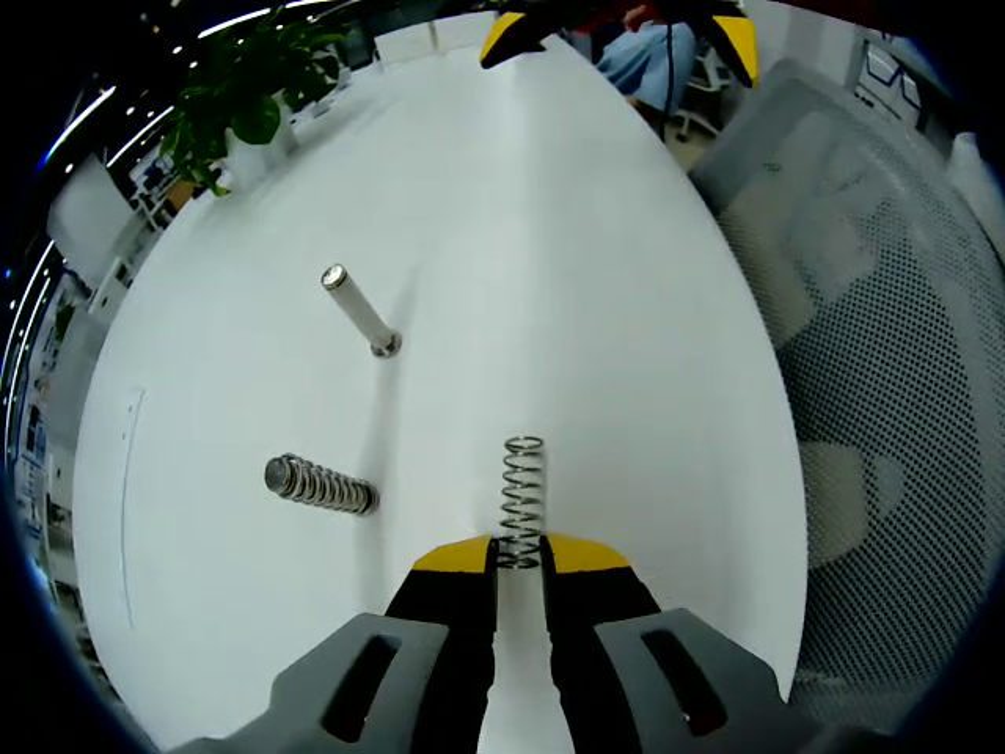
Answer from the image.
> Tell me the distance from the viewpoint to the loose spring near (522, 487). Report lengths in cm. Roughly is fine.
13 cm.
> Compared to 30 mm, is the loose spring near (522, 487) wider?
No.
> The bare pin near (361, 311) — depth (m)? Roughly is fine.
0.14 m.
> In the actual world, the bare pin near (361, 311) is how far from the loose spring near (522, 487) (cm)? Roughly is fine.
10 cm.
